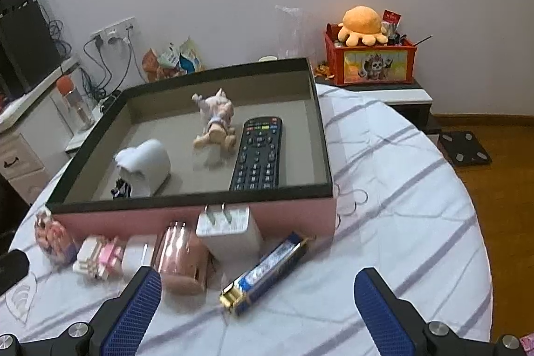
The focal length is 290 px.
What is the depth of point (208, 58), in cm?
114.2
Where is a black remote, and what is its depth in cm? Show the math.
Location: (259, 154)
Edges: (238, 152), (280, 155)
Apparent size = sqrt((280 - 238)^2 + (155 - 152)^2) = 42 px
Actual size ≈ 4.4 cm
Depth = focal length * actual size / apparent size = 290 * 4.4 / 42 = 30.4 cm
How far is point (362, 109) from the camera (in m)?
0.338
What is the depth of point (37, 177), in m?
0.937
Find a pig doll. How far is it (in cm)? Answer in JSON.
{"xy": [217, 119], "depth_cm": 29.9}
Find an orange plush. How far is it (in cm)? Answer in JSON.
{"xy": [361, 24], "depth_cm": 84.1}
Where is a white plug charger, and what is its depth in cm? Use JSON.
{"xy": [229, 229], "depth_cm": 20.2}
